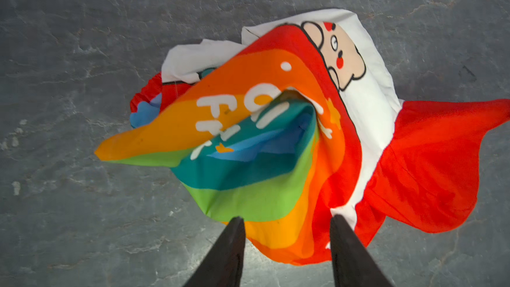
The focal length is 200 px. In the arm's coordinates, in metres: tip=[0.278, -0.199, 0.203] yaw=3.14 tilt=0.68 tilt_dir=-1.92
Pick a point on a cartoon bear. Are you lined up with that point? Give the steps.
Cartoon bear: pixel (339, 55)
Going straight down, the gripper lands at: (244, 179)
Error right in the image ≈ 0.080 m
Error up in the image ≈ 0.124 m
Image right, in the arm's axes = (cos(yaw), sin(yaw)) = (cos(3.14), sin(3.14)) = (-1.000, 0.002)
Image up, in the arm's axes = (-sin(yaw), cos(yaw)) = (-0.002, -1.000)
Move = error right · image right + error up · image up = 0.080 · (-1.000, 0.002) + 0.124 · (-0.002, -1.000) = (-0.080, -0.124) m
Goal = tip + move = (0.278, -0.199) + (-0.080, -0.124) = (0.198, -0.323) m
Length of the move = √((-0.080)² + (-0.124)²) = 0.148 m
Lined up (within 0.02 m)? 0.148 ≥ 0.02, so no
